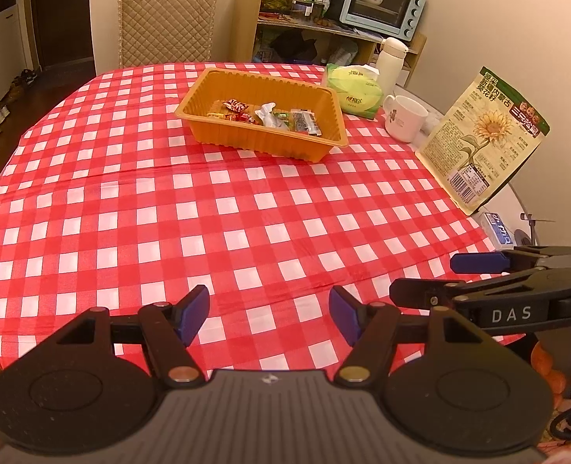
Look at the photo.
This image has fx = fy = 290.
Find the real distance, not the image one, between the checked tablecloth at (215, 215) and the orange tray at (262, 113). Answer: It comes to 0.254 m.
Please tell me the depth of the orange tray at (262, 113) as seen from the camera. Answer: I'd estimate 0.521 m.
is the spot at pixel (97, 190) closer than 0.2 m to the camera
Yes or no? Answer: no
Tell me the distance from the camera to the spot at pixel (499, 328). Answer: Close to 0.104 m.
